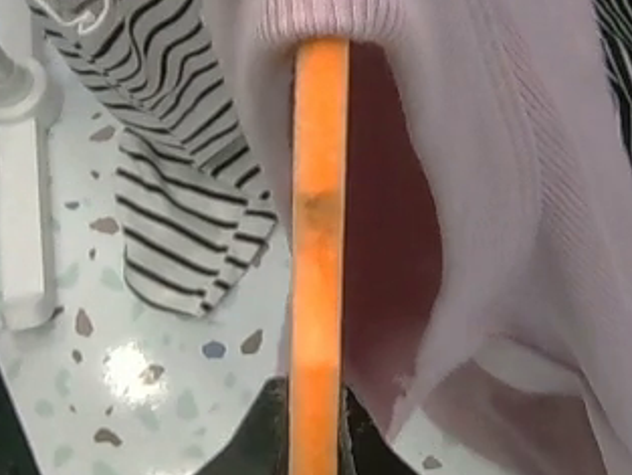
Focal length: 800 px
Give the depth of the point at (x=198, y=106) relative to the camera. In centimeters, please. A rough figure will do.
It's 47cm away.
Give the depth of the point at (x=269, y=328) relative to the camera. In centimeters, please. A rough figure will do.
It's 52cm away.
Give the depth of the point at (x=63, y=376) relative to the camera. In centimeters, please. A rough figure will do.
It's 52cm away.
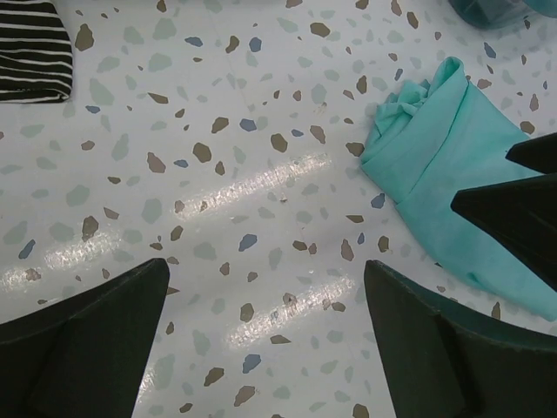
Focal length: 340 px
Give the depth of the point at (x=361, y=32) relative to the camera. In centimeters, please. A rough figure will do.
It's 35cm away.
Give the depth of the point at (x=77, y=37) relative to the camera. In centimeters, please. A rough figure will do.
It's 29cm away.
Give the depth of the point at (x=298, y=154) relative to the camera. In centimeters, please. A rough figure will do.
It's 32cm away.
